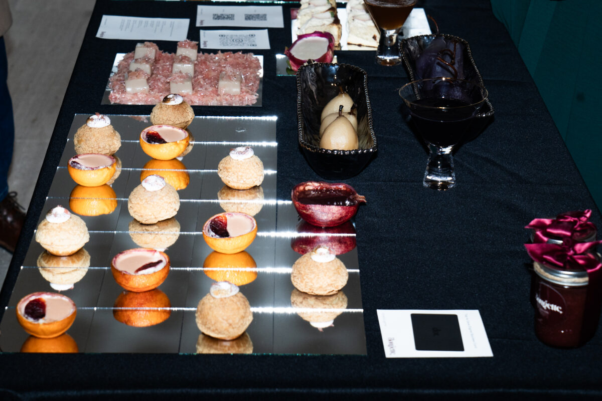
Query: Determine the distance from the stemmed cocktail glass @ (x=442, y=121) to the orange half dessert @ (x=45, y=314). In centimeters, please. Roughly is fine. Tell me briefly.
Result: Best guess: 57 centimetres.
Query: Please report the distance between the lens and the magenta fabric ribbon @ (x=562, y=226). In centimeters, please. Roughly is fine. Answer in a sentence.
Result: The camera is 106 centimetres from the magenta fabric ribbon @ (x=562, y=226).
Query: What distance is there between the orange peel cup @ (x=44, y=326) and the white card with black rectangle @ (x=433, y=334), in centimeters? Roughly is fine. Tell me briefly.
Result: Around 45 centimetres.
Query: Would you say the stemmed cocktail glass @ (x=442, y=121) is behind the orange peel cup @ (x=44, y=326), depth-wise, from the camera's view?
Result: yep
Query: Estimate the real-world distance between the surface at (x=597, y=35) and the magenta fabric ribbon @ (x=562, y=226). In centimeters, please. Roughly is fine. Answer in a sentence.
Result: It's about 87 centimetres.
Query: If I'm looking through this camera, how far away is the surface at (x=223, y=312), in centimeters? Roughly is fine. Tell me briefly.
Result: Estimated at 106 centimetres.
